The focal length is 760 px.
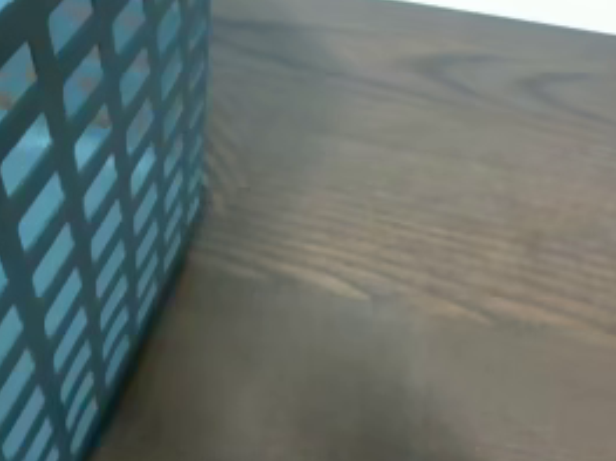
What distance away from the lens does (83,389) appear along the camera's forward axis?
32.7 cm

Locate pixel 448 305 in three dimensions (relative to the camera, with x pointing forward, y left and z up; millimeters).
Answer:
(451, -84, -45)

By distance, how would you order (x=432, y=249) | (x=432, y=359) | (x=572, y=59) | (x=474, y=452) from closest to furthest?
(x=474, y=452) → (x=432, y=359) → (x=432, y=249) → (x=572, y=59)

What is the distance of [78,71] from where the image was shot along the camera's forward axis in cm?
24.8

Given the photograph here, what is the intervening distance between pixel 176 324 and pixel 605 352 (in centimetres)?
24.7

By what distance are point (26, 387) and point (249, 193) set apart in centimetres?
26.6

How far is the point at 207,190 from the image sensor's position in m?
0.51

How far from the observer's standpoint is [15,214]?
217 mm

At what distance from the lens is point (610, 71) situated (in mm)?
622

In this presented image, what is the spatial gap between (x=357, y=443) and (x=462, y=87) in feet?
1.06

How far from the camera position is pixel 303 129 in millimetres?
556

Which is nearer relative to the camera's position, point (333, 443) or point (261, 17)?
point (333, 443)

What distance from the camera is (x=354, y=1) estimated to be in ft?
2.24

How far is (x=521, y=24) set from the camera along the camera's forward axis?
26.23 inches

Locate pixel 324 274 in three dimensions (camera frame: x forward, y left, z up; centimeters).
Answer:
(46.4, -1.0, -2.8)

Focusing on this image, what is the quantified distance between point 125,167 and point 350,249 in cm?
20.7

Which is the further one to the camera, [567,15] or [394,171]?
[567,15]

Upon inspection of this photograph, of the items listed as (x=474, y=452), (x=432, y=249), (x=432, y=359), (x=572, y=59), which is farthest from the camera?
(x=572, y=59)

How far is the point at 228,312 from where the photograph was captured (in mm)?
442

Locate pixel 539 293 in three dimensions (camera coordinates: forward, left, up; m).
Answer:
(0.459, -0.142, -0.039)

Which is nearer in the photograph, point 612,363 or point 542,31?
point 612,363

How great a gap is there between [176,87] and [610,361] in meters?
0.28

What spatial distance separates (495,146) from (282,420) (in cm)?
26.9
